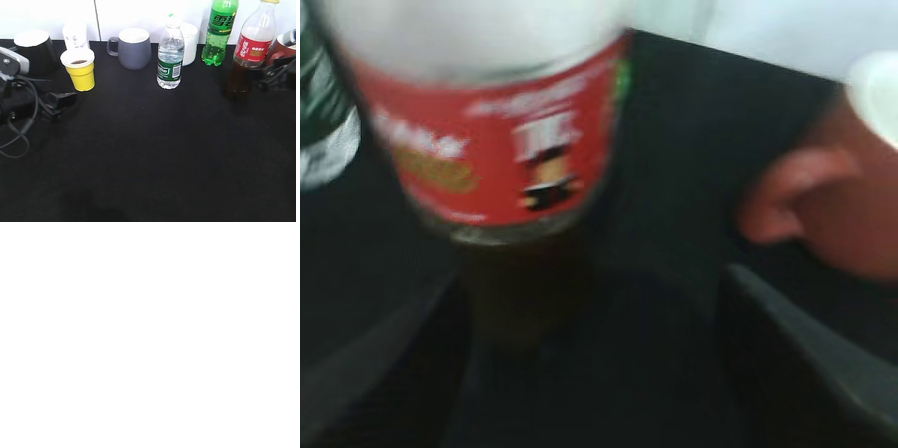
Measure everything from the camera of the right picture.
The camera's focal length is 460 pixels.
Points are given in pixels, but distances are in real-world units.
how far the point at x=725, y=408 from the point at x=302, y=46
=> about 23.7cm
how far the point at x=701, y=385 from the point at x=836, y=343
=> about 10.9cm
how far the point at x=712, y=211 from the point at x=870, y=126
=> about 7.8cm
